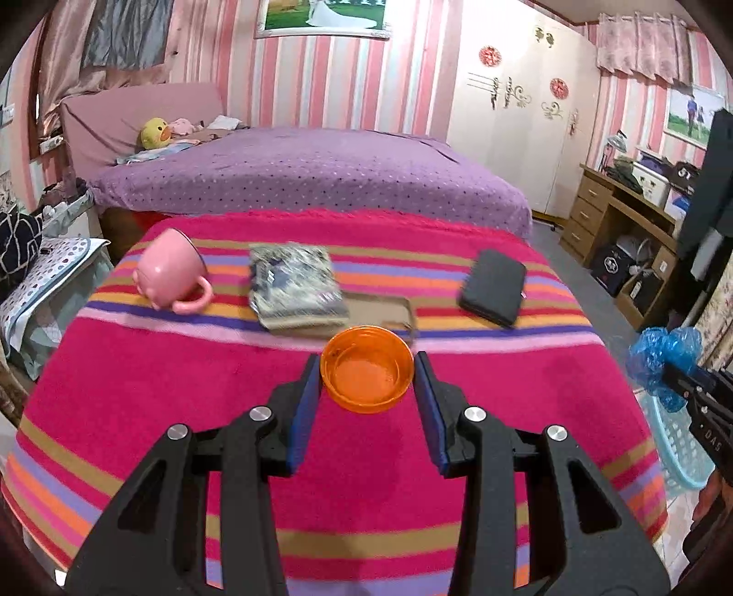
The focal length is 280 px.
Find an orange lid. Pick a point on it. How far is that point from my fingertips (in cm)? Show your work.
Where the fingertips would meet: at (365, 365), depth ~ 13.1 cm
Orange lid: at (367, 369), depth ~ 12.0 cm
Forward = object depth - fingertip depth = 12.0 - 13.1 = -1.1 cm
Right of the fingertips ~ 0.1 cm
Down from the fingertips ~ -0.1 cm
Straight-line distance = sqrt(forward**2 + right**2 + down**2) = sqrt((-1.1)**2 + 0.1**2 + (-0.1)**2) = 1.1 cm
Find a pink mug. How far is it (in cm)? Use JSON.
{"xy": [172, 278], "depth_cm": 24.8}
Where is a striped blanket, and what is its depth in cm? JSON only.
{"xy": [183, 390], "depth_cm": 19.6}
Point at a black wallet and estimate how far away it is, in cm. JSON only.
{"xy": [494, 287], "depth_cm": 34.2}
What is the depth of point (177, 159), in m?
1.049
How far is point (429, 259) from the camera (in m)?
0.396
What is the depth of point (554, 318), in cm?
32.3
